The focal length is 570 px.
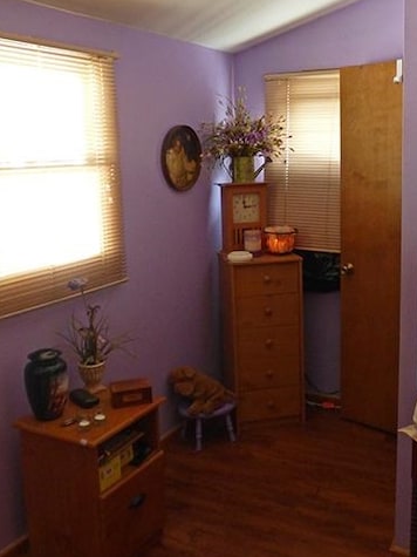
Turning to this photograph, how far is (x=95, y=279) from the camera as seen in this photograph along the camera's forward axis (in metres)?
2.78

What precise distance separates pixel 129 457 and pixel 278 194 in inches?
79.2

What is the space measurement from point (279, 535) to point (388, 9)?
289 cm

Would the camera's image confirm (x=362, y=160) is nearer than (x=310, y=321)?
Yes

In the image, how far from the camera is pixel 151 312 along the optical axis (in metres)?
3.22

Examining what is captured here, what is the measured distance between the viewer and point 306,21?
3446 mm

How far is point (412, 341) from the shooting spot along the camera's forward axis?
2163mm

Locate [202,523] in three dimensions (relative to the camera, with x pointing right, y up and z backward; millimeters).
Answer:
(-21, -1092, -2623)

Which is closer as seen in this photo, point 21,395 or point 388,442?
point 21,395

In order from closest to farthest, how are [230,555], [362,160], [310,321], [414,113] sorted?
[414,113]
[230,555]
[362,160]
[310,321]

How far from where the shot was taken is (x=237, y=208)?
11.5ft

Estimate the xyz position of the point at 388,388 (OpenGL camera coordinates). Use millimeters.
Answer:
(1061, -645, -3292)

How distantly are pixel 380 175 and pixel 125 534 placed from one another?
7.15 feet

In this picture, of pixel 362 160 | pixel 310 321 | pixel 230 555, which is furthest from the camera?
pixel 310 321

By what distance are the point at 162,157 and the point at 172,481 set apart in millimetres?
1713

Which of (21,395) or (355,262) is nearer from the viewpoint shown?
(21,395)

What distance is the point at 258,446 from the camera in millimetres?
3271

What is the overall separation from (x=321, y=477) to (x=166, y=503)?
2.57 ft

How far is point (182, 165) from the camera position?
10.9ft

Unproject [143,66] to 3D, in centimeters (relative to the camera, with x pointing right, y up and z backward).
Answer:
(-34, 112, -299)

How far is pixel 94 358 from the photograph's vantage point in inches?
101

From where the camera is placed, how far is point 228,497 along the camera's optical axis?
2799 millimetres

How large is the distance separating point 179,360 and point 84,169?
53.6 inches
